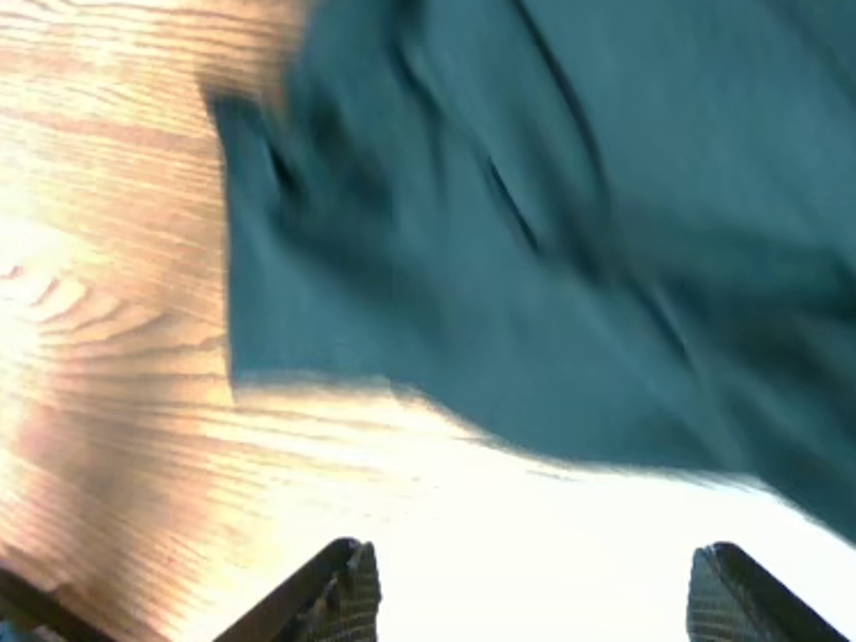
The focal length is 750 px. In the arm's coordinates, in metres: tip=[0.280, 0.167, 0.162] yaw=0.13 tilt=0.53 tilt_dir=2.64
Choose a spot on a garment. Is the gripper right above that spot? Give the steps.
Garment: pixel (712, 186)
Spot straight below the gripper: (750, 359)
Offset right in the picture ≈ -0.017 m
Offset up in the picture ≈ 0.056 m
Picture right, in the arm's axes = (cos(yaw), sin(yaw)) = (cos(0.13), sin(0.13)) = (0.992, 0.130)
Picture up, in the arm's axes = (-sin(yaw), cos(yaw)) = (-0.130, 0.992)
Move = offset right × picture right + offset up × picture up = -0.017 × (0.992, 0.130) + 0.056 × (-0.130, 0.992) = (-0.024, 0.053) m
New position = tip + move = (0.280, 0.167) + (-0.024, 0.053) = (0.256, 0.220) m
Length of the move = √((-0.024)² + 0.053²) = 0.058 m
Lined up (within 0.02 m)? 0.058 ≥ 0.02, so no
